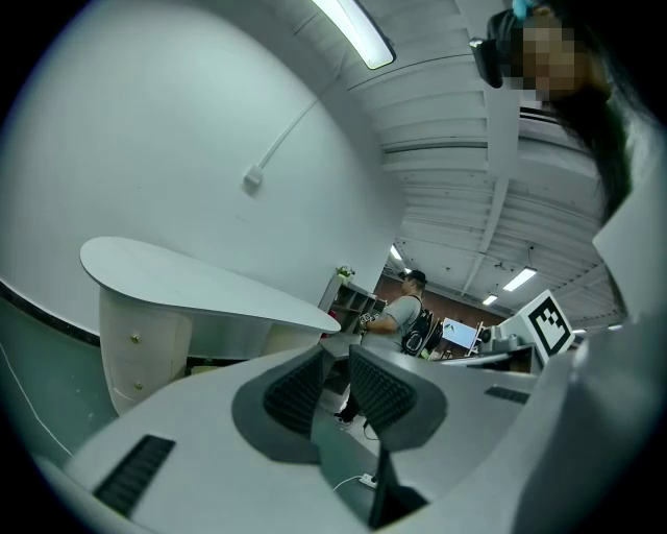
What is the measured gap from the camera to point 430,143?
118.2 centimetres

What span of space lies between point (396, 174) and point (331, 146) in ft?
3.684

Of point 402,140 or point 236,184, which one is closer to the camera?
point 236,184

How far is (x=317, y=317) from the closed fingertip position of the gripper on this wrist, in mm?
766

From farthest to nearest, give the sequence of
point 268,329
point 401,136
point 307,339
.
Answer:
point 401,136 → point 268,329 → point 307,339

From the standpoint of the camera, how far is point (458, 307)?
172.38 inches

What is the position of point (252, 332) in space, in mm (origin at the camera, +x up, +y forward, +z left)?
(-475, 1034, 596)

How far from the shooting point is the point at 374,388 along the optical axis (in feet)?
0.258

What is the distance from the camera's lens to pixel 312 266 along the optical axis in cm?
131.1

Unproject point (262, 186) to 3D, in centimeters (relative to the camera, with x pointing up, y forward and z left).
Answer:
(50.1, 85.6, 44.1)

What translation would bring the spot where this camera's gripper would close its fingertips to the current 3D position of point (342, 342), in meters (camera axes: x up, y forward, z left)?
(-0.708, 1.392, -0.077)

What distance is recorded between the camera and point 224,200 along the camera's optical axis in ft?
2.413

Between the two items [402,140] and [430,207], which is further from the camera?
[430,207]

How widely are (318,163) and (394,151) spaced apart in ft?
3.454

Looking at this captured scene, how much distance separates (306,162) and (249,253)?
2.489 feet

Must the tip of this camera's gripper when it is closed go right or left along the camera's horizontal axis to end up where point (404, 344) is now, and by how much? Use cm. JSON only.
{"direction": "right", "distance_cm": 59.6}

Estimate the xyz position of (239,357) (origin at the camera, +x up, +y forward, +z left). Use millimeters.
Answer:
(-686, 1001, 723)

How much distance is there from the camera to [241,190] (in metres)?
0.781

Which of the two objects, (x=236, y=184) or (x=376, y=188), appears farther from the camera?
(x=376, y=188)

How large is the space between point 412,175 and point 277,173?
1.653 metres

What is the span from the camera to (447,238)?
2.445 meters

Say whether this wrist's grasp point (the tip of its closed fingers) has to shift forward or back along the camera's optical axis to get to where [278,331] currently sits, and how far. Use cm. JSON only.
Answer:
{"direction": "forward", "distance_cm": 62.8}

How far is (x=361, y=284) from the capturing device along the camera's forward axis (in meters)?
1.914

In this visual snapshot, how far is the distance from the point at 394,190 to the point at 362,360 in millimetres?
2255

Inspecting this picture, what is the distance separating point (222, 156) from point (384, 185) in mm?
1656

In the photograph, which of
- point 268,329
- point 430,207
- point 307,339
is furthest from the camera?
point 430,207

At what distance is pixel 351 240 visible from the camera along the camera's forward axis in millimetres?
1565
